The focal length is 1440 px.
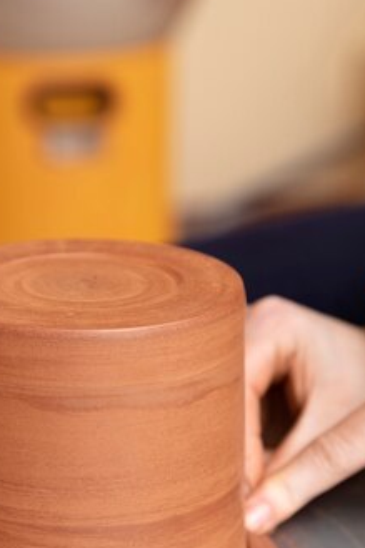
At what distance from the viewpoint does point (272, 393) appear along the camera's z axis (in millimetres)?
1025

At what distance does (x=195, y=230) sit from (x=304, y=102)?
471 mm

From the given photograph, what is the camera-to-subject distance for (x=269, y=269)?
1.34m

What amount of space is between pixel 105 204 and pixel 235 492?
1.80m

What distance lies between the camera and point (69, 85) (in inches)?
98.9

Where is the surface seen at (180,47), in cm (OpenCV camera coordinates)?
(0, -54, 346)

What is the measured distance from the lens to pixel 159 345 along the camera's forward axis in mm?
731

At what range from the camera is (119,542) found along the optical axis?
75cm

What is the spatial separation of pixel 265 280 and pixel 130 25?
1.23 meters

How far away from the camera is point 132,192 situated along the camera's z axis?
8.56ft

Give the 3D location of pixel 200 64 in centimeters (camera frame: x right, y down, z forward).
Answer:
(4, -50, 350)

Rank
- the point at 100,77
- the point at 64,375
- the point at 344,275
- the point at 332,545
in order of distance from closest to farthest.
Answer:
the point at 64,375 < the point at 332,545 < the point at 344,275 < the point at 100,77

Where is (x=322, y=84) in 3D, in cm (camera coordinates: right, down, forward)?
(35, -48, 369)

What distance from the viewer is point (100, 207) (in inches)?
101

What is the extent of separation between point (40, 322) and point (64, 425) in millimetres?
54

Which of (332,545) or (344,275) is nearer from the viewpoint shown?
(332,545)

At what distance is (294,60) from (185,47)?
315 millimetres

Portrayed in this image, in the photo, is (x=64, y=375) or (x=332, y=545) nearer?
(x=64, y=375)

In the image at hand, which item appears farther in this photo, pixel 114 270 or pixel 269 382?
pixel 269 382

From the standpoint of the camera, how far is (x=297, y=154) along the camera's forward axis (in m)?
3.71

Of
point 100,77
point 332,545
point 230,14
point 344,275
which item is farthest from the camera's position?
point 230,14

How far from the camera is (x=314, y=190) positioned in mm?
3702

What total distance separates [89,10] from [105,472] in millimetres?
1748
